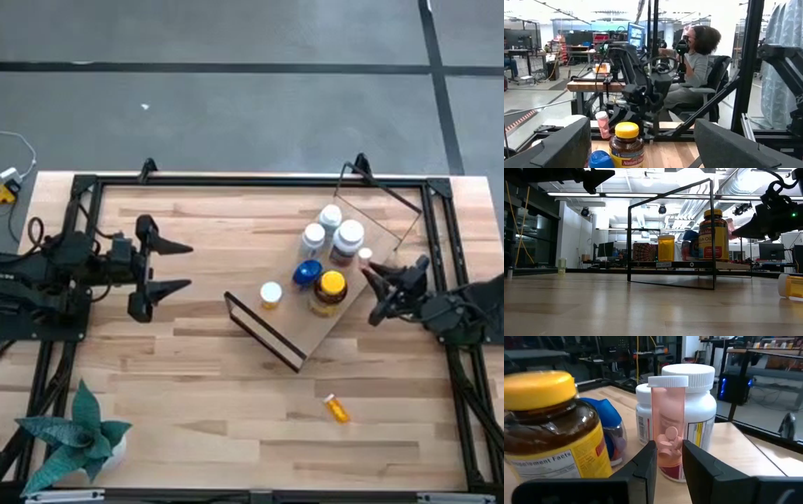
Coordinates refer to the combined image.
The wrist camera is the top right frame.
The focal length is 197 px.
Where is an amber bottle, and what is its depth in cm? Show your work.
Position in the image: (627, 156)
Edge pixels: (611, 156), (644, 156)
Span in the image = 644 - 611 = 33 px
Real span: about 6.5 cm
Distance = focal length * real span / span in the image = 197 * 6.5 / 33 = 38.8 cm
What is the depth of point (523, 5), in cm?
494.3
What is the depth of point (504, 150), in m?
0.566
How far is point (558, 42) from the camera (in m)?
5.215
